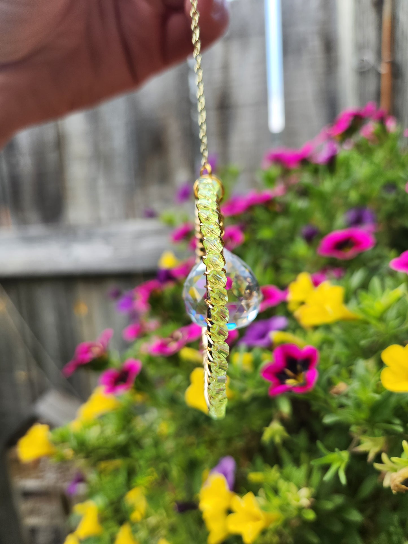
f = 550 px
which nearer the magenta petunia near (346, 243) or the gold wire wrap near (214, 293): The gold wire wrap.
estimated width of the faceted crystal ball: 0.031 metres.
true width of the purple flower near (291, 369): 0.027 metres.
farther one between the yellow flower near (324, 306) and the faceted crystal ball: The yellow flower.
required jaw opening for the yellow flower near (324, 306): 0.024 metres.
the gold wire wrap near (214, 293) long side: 0.085 metres.
